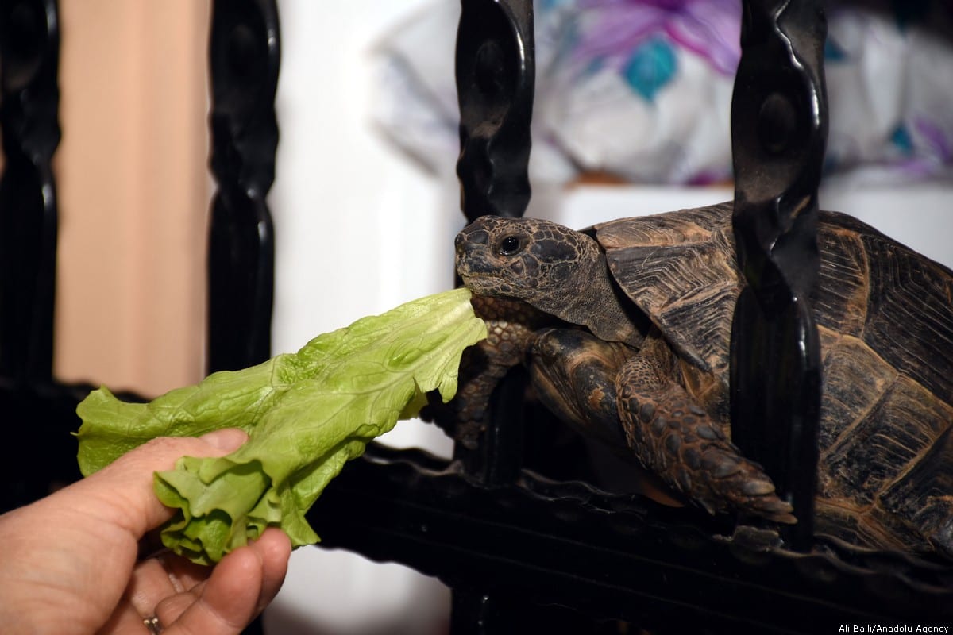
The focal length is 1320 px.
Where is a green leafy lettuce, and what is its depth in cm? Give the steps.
Position in the image: (286, 423)
Edges: (86, 474), (483, 325)
Size in pixels = sqrt((483 - 86)^2 + (474 - 325)^2) = 424 px
Physical size: about 14.5 cm
Depth = focal length * physical size / size in pixels = 1320 * 14.5 / 424 = 45.1 cm
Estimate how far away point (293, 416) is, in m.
0.434
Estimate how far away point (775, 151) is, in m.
0.406
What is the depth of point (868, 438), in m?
0.447
